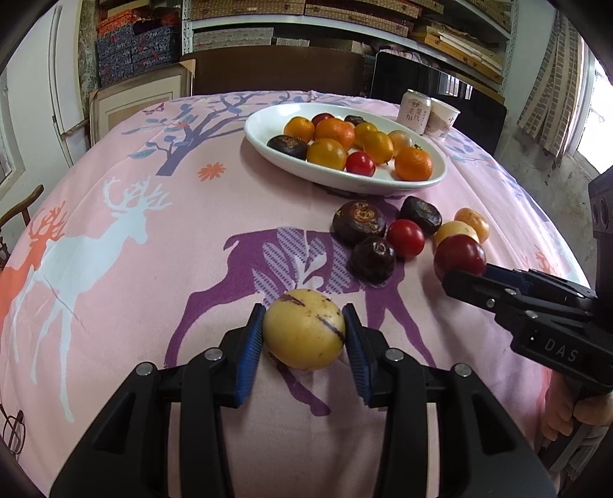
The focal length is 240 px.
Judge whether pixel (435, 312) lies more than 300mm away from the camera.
Nope.
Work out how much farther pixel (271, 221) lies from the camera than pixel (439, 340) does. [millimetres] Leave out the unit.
55
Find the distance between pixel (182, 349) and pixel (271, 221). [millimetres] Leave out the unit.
117
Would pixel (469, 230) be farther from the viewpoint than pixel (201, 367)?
Yep.
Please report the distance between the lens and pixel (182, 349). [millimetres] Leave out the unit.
113
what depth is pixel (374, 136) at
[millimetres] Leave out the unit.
240
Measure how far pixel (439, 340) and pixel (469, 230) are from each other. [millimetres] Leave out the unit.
96
